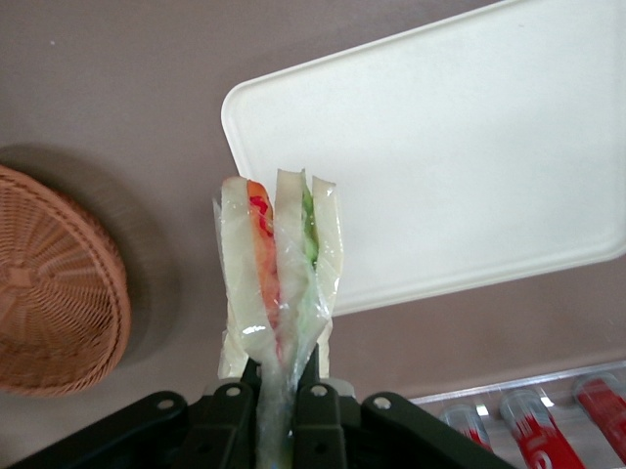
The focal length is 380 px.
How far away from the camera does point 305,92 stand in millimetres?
360

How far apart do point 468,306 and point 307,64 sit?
31.4cm

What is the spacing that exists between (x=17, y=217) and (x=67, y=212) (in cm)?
10.2

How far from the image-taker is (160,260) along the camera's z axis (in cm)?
44.0

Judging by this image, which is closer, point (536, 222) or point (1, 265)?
point (536, 222)

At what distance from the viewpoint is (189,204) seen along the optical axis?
0.413 m

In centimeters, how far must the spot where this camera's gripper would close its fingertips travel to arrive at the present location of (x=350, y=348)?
32.3

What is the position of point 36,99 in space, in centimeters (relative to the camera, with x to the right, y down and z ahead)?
(-28.2, -14.2, 38.1)

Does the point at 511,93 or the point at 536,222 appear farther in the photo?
the point at 536,222

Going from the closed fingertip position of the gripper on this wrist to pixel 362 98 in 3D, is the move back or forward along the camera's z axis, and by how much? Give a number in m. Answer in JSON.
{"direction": "forward", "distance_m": 0.195}

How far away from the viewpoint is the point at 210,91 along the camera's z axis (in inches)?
14.47

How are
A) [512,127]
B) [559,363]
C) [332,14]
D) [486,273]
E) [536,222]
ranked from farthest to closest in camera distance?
[559,363], [486,273], [536,222], [512,127], [332,14]

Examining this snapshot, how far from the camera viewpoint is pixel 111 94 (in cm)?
37.5

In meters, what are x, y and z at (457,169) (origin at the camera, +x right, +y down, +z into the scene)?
(0.142, -0.070, 0.378)

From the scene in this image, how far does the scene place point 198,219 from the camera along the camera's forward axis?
1.373 feet

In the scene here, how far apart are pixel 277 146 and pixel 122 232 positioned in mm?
206

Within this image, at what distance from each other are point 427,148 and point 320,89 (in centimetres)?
11.9

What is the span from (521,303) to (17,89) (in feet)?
1.909

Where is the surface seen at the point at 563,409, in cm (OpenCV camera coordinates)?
(30.4, 20.9, 46.1)

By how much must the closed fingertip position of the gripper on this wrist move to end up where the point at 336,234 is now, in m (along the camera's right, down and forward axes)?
(0.022, -0.054, 0.007)

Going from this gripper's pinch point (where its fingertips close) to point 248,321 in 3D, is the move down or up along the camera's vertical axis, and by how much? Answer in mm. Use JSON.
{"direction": "up", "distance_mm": 22}

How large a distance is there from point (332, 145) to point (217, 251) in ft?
0.577

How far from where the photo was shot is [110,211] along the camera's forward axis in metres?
0.421

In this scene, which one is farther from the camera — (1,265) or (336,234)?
(1,265)

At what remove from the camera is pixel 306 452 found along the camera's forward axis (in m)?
0.084

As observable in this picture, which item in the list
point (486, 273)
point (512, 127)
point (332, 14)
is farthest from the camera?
point (486, 273)

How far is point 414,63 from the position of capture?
0.345 m
